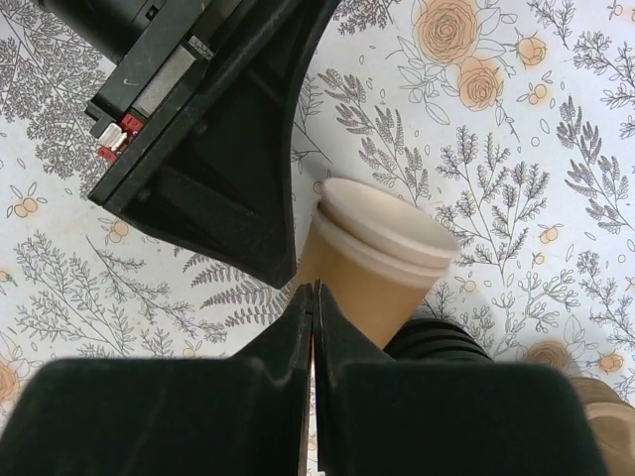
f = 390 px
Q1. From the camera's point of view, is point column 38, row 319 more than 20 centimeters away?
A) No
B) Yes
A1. B

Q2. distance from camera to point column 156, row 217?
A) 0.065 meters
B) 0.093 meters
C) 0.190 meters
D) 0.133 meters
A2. D

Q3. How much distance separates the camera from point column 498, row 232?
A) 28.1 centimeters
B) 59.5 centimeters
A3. A

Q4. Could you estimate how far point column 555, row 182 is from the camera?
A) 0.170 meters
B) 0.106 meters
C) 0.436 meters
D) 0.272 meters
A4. D

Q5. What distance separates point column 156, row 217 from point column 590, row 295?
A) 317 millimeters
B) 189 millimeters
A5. A

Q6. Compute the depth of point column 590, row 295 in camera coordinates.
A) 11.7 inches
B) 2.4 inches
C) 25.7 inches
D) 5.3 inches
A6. A

